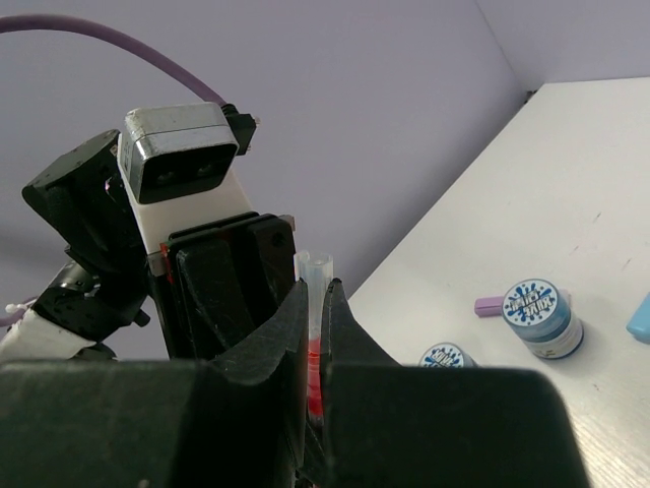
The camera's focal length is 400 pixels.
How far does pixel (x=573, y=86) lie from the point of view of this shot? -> ~726mm
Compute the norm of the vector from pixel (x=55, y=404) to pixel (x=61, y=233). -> ~252mm
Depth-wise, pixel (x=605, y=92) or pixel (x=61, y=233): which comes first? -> Pixel (x=61, y=233)
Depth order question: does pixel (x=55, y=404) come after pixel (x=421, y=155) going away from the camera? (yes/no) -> No
